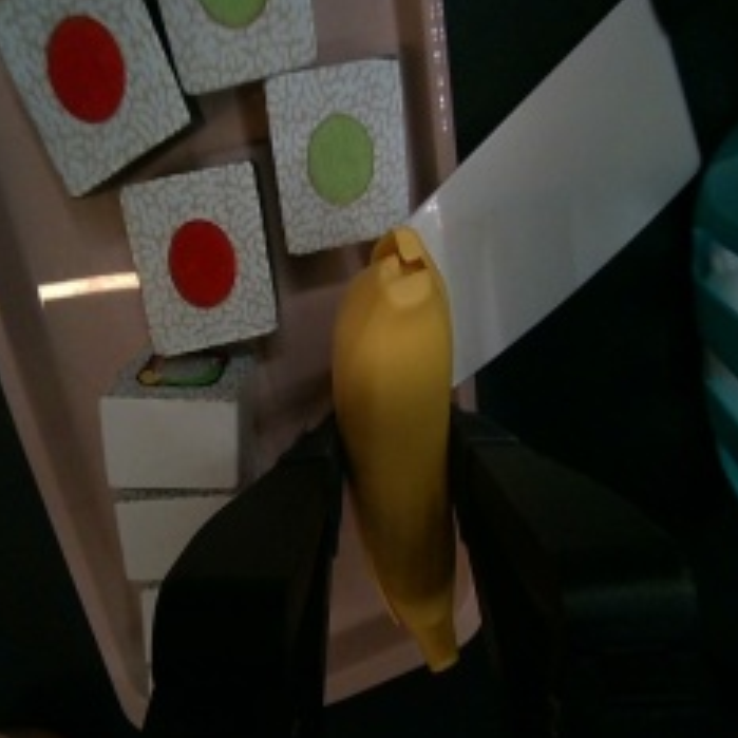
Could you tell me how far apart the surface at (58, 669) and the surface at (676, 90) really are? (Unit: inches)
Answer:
10.7 in
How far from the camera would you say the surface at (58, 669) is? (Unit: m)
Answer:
0.189 m
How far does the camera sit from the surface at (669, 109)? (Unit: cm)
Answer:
16.2 cm
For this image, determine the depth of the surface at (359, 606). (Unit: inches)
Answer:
8.1 in
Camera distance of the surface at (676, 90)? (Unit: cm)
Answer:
16.1 cm
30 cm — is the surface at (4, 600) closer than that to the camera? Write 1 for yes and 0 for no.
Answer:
1
